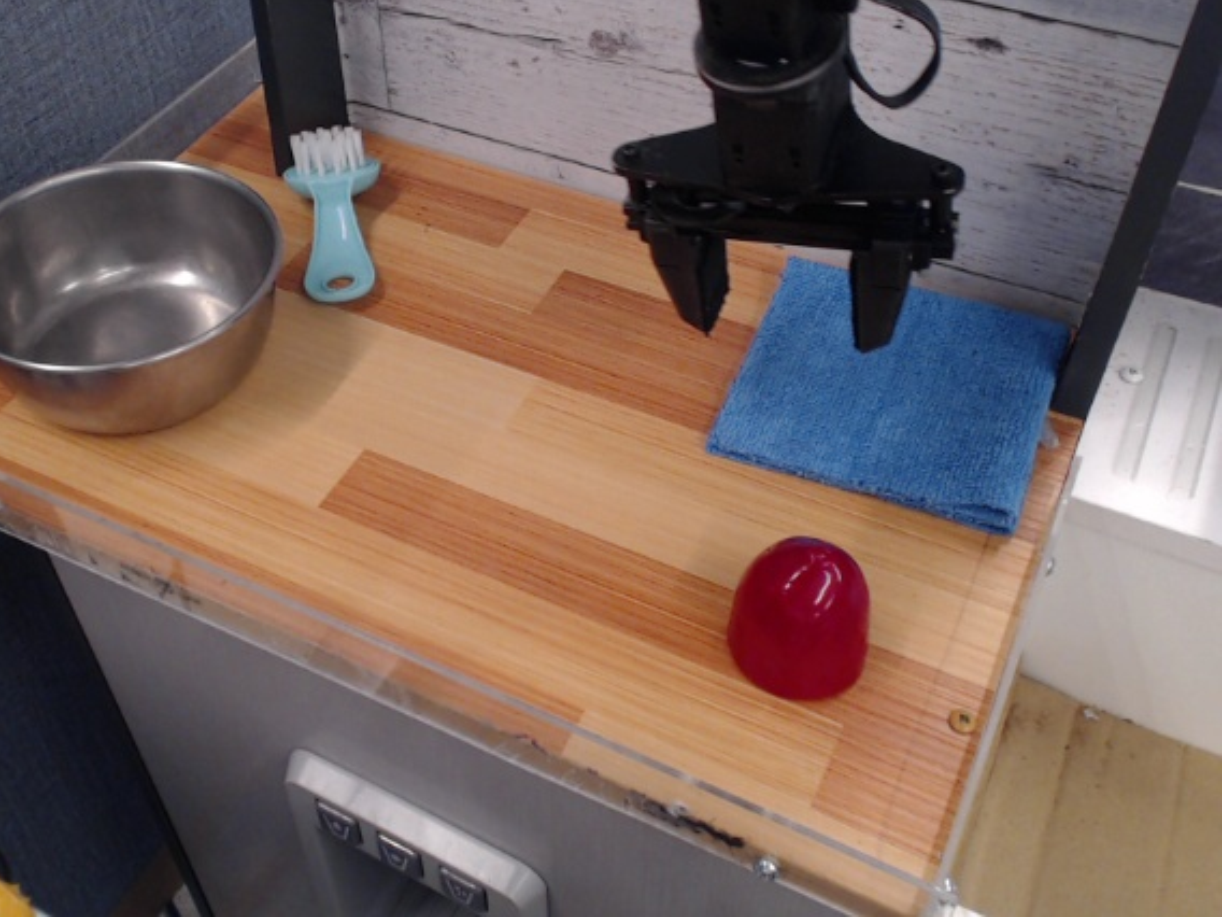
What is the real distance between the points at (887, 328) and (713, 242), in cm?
6.3
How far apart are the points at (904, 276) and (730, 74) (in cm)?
8.6
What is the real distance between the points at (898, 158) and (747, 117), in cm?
5.0
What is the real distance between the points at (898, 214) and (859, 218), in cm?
1.5
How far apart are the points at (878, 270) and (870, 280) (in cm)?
0.6
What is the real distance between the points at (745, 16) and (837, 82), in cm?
5.4
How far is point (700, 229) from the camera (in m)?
0.410
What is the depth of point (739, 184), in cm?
38.6
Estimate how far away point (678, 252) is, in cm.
41.4
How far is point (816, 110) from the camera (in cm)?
36.0
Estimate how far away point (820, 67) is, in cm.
34.4
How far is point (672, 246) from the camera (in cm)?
41.3
